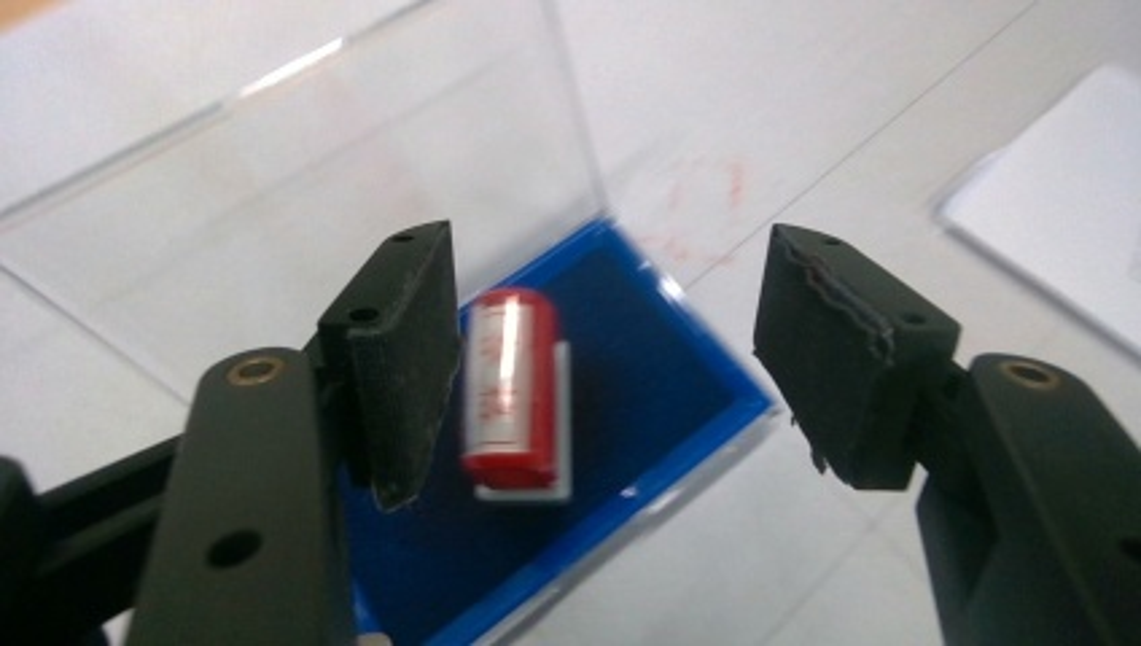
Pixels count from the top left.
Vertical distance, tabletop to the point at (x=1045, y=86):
0.0 inches
